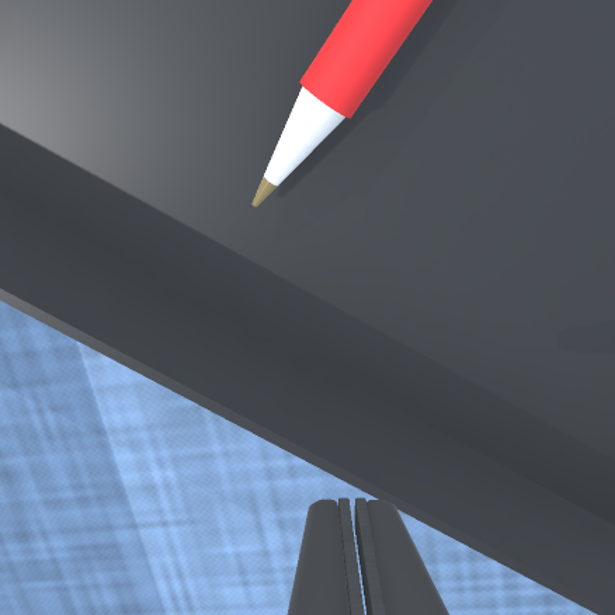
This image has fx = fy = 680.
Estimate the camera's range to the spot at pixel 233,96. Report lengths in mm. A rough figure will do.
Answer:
157mm
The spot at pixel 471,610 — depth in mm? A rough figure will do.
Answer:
209mm
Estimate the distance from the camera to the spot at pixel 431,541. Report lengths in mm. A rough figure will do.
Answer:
201mm
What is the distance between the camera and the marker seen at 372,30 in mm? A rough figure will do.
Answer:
136mm
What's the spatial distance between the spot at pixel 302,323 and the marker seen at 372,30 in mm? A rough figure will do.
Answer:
74mm
